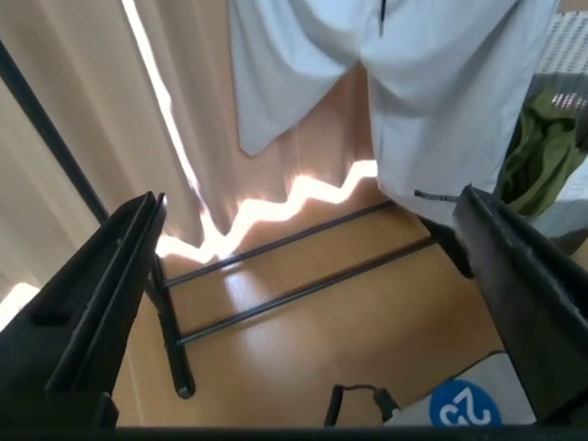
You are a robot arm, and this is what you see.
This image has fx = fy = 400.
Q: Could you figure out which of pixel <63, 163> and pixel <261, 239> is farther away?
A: Pixel <261, 239>
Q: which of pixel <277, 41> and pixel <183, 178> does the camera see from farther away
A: Pixel <183, 178>
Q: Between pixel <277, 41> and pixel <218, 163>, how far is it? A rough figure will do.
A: 397mm
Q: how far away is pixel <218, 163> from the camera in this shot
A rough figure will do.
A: 982mm
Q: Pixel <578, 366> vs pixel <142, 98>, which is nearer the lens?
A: Pixel <578, 366>
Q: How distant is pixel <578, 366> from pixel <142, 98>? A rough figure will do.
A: 786mm
